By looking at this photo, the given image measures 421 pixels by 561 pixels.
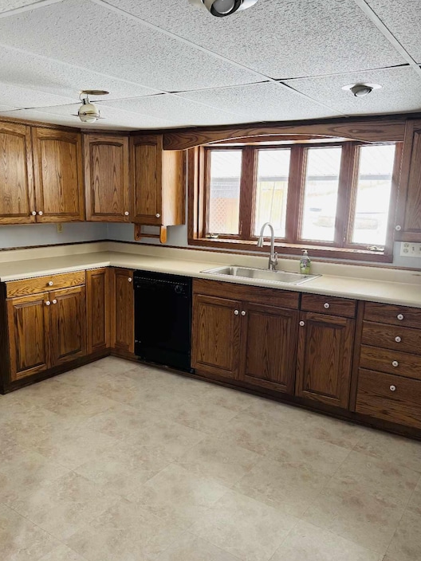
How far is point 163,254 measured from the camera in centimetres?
468

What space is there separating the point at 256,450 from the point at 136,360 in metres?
1.76

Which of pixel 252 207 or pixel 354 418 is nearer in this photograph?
pixel 354 418

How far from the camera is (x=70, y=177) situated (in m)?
4.22

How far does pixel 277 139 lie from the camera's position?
3.86 m

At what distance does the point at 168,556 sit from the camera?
6.62 feet

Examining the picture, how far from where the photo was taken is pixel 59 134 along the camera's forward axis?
406 centimetres

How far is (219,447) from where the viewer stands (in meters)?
2.91

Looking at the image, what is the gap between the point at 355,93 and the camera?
2536mm

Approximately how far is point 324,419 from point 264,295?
981 mm

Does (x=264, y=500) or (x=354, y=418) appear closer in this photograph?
(x=264, y=500)

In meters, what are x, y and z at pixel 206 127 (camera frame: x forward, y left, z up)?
(4.02, 0.04, 1.29)

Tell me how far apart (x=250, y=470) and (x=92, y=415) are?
1220 millimetres

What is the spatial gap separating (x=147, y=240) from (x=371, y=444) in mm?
2842

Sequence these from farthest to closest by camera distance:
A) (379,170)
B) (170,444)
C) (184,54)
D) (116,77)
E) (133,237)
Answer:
(133,237)
(379,170)
(170,444)
(116,77)
(184,54)

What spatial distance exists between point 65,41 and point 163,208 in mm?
2534

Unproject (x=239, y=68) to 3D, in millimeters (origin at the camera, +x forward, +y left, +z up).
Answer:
(2145, -129, 944)

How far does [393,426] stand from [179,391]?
5.17ft

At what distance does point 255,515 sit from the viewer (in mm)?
2305

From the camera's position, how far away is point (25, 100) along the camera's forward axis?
2.95 meters

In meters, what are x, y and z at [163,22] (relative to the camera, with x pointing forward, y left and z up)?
(1.57, 0.16, 0.85)

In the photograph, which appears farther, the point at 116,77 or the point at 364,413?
the point at 364,413

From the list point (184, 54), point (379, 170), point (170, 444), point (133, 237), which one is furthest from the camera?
point (133, 237)
